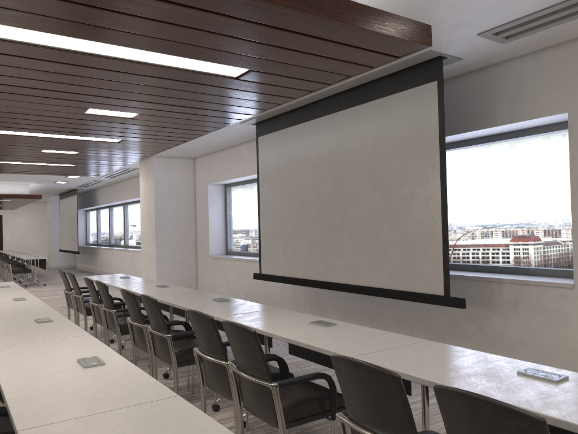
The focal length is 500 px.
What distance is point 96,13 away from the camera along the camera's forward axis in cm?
234

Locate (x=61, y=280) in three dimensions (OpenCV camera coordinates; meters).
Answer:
(-6.93, 1.93, 15.23)

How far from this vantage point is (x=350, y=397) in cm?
202

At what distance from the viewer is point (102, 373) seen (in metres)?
2.34

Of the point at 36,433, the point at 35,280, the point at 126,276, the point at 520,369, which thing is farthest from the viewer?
the point at 35,280

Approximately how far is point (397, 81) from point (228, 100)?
6.02ft

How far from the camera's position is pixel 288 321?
139 inches

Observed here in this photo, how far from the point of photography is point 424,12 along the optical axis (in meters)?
3.51

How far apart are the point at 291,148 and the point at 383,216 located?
184cm

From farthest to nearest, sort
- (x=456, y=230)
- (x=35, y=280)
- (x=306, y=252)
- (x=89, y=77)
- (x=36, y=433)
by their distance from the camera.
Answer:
(x=35, y=280), (x=306, y=252), (x=456, y=230), (x=89, y=77), (x=36, y=433)

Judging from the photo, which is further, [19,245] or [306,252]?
[19,245]

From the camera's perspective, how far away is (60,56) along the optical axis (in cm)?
290

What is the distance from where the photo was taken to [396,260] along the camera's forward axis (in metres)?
4.92

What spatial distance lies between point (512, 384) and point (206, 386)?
6.72 feet

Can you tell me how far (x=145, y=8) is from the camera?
229cm

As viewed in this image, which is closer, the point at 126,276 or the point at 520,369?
the point at 520,369

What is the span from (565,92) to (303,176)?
298cm

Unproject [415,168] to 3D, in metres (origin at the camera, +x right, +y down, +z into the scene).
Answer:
(1.19, -0.46, 4.71)

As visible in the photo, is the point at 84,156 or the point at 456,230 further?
the point at 84,156

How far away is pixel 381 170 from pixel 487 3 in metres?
1.98

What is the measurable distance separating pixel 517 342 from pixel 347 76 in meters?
2.92

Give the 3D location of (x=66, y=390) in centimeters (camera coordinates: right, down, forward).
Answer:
(-94, 73, 211)

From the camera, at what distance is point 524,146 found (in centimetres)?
493
